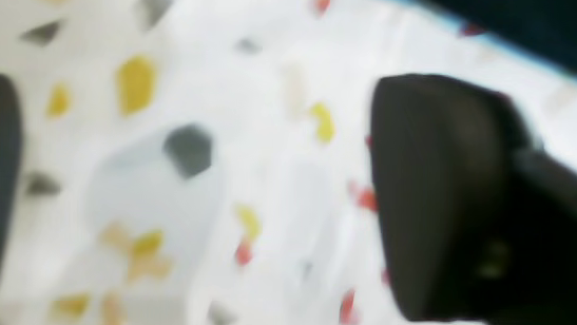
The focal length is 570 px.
The spot at pixel (x=39, y=99) appears at a camera distance of 13.4 centimeters.
Between the spot at pixel (x=49, y=53) and the spot at pixel (x=324, y=218), the one more in the foreground is the spot at pixel (x=49, y=53).
The camera sees the spot at pixel (x=135, y=64) at a depth of 14.4 centimeters.
The camera sees the spot at pixel (x=149, y=287) at a depth of 14.9 centimeters.
The distance of the spot at pixel (x=110, y=295) from the spot at pixel (x=149, y=287) is about 1.0 centimeters.
